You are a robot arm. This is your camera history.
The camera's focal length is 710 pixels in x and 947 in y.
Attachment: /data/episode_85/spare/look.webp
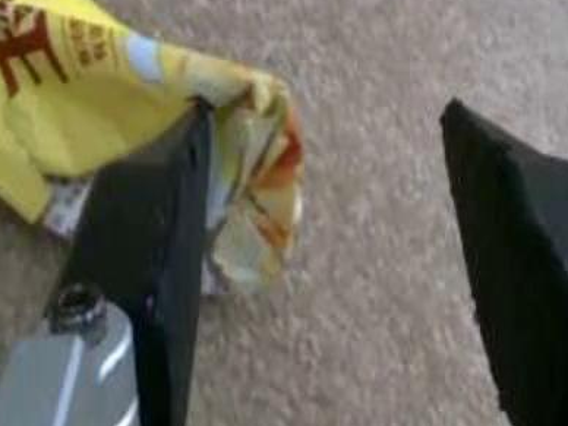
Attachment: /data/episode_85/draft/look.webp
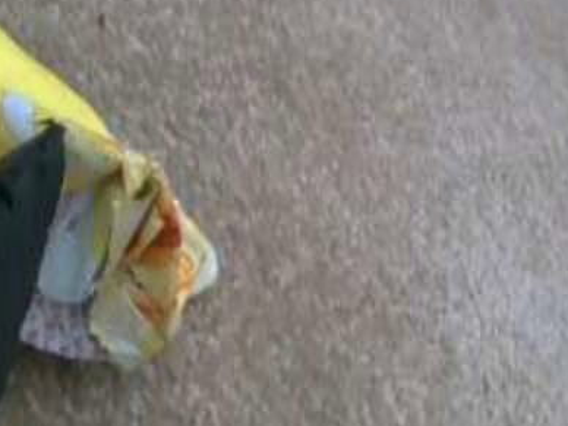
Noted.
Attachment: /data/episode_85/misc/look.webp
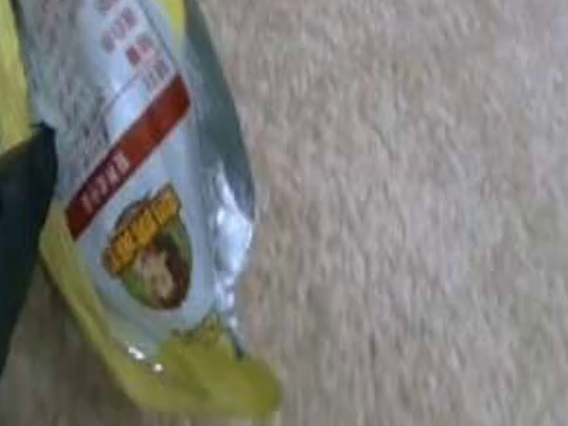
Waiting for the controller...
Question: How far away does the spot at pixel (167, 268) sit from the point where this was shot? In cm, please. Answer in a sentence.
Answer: It's 12.0 centimetres away.

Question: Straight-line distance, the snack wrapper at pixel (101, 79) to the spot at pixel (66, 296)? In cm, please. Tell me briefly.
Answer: Best guess: 3.2 centimetres.

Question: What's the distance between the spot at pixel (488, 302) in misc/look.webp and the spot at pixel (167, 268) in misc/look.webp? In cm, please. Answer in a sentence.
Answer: They're about 14.8 centimetres apart.

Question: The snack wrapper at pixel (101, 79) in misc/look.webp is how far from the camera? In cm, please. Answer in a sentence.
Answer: It's roughly 11.5 centimetres from the lens.

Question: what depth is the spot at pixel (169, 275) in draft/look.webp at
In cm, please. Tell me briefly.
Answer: Close to 15.6 centimetres.

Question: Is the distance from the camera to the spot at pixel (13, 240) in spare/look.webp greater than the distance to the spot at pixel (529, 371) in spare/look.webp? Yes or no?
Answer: Yes

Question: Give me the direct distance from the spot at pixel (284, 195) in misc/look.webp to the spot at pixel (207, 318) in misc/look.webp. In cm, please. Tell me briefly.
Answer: roughly 7.4 centimetres

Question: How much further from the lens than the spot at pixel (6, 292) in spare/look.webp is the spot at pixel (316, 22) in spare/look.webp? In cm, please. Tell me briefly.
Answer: Something like 11.6 centimetres.

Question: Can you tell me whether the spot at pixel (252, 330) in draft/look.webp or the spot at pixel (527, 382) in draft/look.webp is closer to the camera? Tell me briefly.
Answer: Should be the spot at pixel (252, 330) in draft/look.webp.

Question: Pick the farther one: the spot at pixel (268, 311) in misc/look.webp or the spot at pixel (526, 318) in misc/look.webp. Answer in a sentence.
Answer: The spot at pixel (526, 318) in misc/look.webp is deeper.

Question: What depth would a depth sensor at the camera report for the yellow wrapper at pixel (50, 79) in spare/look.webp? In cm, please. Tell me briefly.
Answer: Close to 15.1 centimetres.

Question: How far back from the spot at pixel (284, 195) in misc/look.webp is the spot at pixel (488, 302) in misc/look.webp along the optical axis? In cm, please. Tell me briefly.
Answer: Something like 4.5 centimetres.

